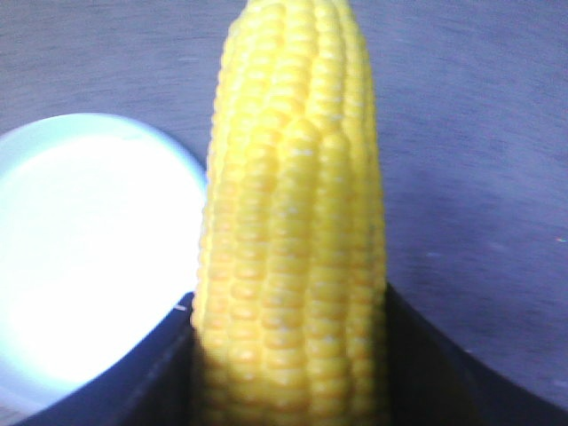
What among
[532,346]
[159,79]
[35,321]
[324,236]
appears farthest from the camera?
[159,79]

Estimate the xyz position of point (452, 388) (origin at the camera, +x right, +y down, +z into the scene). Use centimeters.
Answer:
(2.7, 2.9, 7.0)

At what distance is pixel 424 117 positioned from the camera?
11.26 inches

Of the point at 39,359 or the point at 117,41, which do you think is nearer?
the point at 39,359

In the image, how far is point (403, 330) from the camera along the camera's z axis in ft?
0.29

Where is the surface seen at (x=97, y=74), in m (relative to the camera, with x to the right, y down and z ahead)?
(-0.131, -0.091, 0.313)

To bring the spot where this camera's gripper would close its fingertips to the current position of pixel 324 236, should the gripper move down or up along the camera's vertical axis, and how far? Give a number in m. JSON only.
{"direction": "up", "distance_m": 0.025}

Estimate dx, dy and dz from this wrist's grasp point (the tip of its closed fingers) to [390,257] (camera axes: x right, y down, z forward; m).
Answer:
(0.064, 0.002, 0.151)

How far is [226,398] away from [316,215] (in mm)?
41

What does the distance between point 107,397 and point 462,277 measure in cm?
23.5

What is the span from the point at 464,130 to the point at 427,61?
0.177ft

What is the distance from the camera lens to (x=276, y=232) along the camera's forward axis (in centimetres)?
9.1

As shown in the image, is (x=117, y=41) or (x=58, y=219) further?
(x=117, y=41)

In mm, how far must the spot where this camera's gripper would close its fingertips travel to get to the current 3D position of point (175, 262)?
171

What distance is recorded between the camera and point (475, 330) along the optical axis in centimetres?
25.3

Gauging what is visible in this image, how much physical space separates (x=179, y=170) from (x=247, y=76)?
7.00 inches

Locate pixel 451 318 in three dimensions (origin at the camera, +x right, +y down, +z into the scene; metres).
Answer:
(0.099, 0.067, 0.256)

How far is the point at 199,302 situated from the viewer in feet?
0.32

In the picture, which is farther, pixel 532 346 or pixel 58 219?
pixel 58 219

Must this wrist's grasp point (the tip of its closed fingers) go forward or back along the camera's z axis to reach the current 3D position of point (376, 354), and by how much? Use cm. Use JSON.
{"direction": "back", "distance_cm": 2.2}

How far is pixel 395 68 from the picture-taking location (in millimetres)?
296

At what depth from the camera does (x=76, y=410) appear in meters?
0.07

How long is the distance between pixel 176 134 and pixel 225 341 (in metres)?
0.23

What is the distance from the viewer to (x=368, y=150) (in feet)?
0.34

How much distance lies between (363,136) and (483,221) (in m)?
0.20

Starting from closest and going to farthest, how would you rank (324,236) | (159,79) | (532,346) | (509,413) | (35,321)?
1. (509,413)
2. (324,236)
3. (532,346)
4. (35,321)
5. (159,79)

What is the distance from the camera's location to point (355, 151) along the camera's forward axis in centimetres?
9.9
